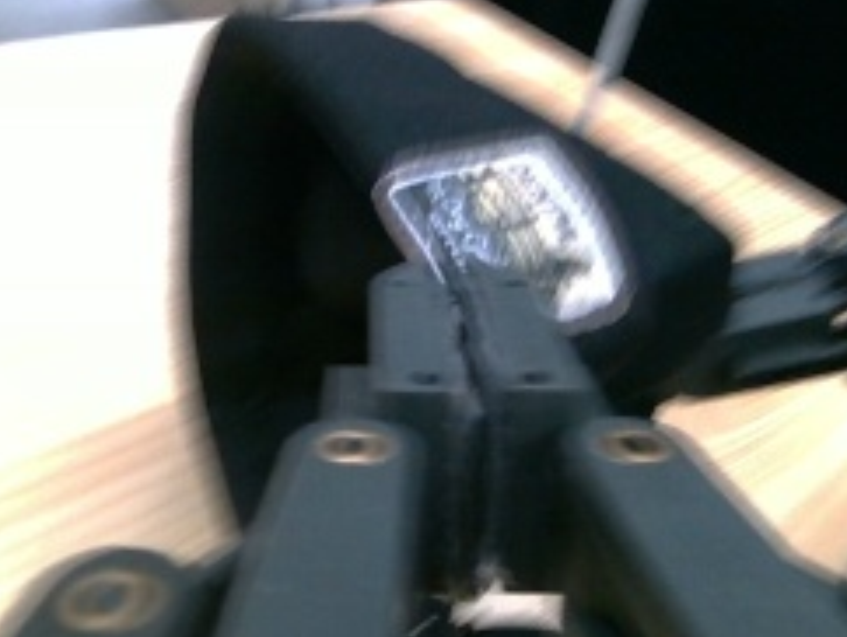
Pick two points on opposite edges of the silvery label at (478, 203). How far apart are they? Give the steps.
True span: about 4.5 cm
Edge pixels: (390, 168), (627, 264)
Span in pixels = sqrt((627 - 390)^2 + (264 - 168)^2) = 256 px
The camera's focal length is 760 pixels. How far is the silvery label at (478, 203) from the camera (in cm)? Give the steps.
Distance from the camera = focal length * true span / span in pixels = 760 * 4.5 / 256 = 13.4 cm
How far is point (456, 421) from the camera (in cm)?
8.1
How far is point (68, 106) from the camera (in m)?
0.460
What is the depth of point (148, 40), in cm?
54.8
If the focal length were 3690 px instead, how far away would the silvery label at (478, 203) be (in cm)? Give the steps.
Distance from the camera = focal length * true span / span in pixels = 3690 * 4.5 / 256 = 64.9 cm
